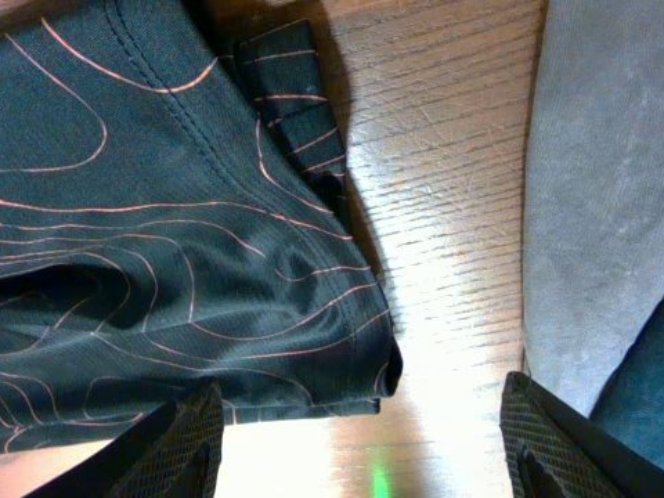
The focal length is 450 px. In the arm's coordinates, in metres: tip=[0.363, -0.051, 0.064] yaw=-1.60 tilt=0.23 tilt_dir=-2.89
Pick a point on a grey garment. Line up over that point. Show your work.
Grey garment: at (639, 166)
Going straight down, the gripper lands at: (346, 238)
Offset right in the picture ~ 0.087 m
Offset up in the picture ~ 0.025 m
Picture right, in the arm's axes = (cos(yaw), sin(yaw)) = (cos(-1.60), sin(-1.60)) = (-0.029, -1.000)
Picture up, in the arm's axes = (-sin(yaw), cos(yaw)) = (1.000, -0.029)
Move = offset right * picture right + offset up * picture up = 0.087 * (-0.029, -1.000) + 0.025 * (1.000, -0.029) = (0.022, -0.088) m
Target = tip + move = (0.363, -0.051) + (0.022, -0.088) = (0.385, -0.139) m
Length of the move = sqrt(0.022**2 + (-0.088)**2) = 0.091 m
Lined up before the move (within 0.02 m)? 0.091 >= 0.02, so no
